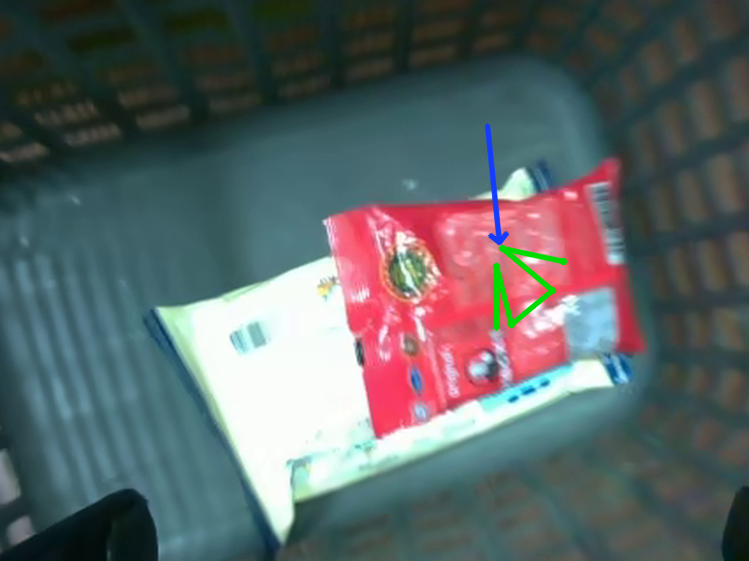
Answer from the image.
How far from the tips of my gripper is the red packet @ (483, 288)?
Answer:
0.198 meters.
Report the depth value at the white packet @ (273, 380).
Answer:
0.284 meters.
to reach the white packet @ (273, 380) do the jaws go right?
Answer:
No.
